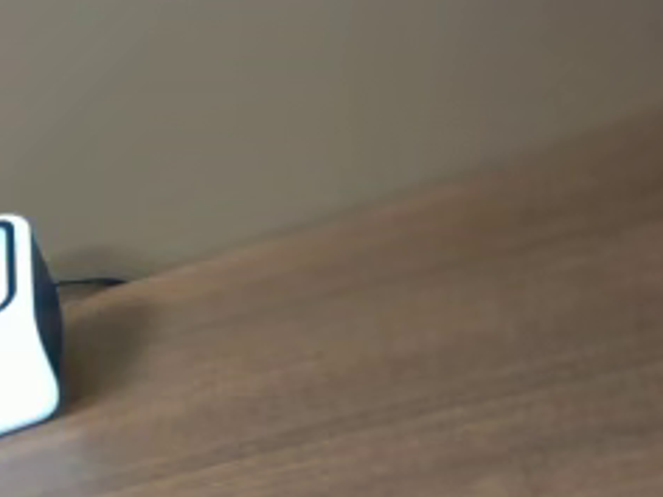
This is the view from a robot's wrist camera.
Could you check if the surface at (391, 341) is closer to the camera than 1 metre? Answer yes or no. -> yes
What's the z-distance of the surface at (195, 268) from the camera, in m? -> 0.616 metres
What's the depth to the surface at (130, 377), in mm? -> 511 millimetres
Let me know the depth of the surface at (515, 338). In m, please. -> 0.450 metres
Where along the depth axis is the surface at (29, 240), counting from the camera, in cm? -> 52.7 centimetres
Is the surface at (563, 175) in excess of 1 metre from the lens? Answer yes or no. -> no
